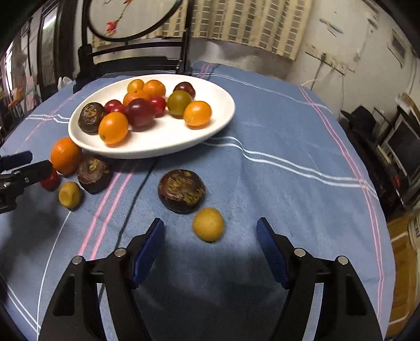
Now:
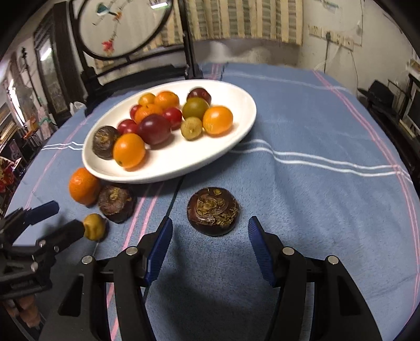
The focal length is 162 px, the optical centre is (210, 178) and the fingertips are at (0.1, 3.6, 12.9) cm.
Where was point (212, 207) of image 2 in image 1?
[181, 185]
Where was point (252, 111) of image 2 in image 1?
[230, 111]
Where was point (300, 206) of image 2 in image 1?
[261, 198]
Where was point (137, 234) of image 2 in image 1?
[109, 205]
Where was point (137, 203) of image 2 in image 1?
[113, 177]
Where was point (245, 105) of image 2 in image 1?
[225, 105]
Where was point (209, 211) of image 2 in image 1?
[178, 188]
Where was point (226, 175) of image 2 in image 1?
[198, 161]
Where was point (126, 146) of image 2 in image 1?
[111, 123]
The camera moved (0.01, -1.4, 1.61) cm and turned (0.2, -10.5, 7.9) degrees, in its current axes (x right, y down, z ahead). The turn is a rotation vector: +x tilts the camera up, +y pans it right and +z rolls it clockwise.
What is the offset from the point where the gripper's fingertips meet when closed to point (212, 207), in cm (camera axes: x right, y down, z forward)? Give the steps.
Match in image 1: (181, 185)
Lens distortion: small
Without the rotation = (181, 185) rotated by (-0.2, 10.5, -7.9) degrees = (212, 187)
Disparity in y = 187 - 207 = -20 px
Pixels from centre = 187 - 178 = 9 px
Depth = (focal length × move down - pixels from centre × move ahead) / disparity = (162 × (-1.4) - 9 × 1.61) / (-20) = (-226.8 - 14.49) / (-20) = -241.29 / (-20) = 12.1 cm
Right of the camera = (x - centre x) × depth / focal length = (212 - 210) × 12.1 / 162 = 0.1 cm
Down from the camera = (y - centre y) × depth / focal length = (207 - 178) × 12.1 / 162 = 2.2 cm
Offset = (right, down, depth) - fingertips = (0.1, 2.2, 12.1) - (0.1, 3.6, 12.9) = (0.0, -1.4, -0.8) cm
Between the fingers? maybe
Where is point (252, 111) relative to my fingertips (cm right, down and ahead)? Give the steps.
Match in image 1: (230, 111)
Lens distortion: small
Without the rotation = (230, 111) rotated by (-0.2, 10.5, -7.9) degrees = (251, 105)
Disparity in y = 105 - 111 = -6 px, too small to triangulate
Depth by eye ≈ 17.8 cm
Right of the camera ≈ 5.0 cm
Down from the camera ≈ -8.0 cm
Offset = (right, down, depth) - fingertips = (5.0, -8.0, 17.8) - (0.1, 3.6, 12.9) = (4.9, -11.6, 4.9) cm
Between the fingers? no
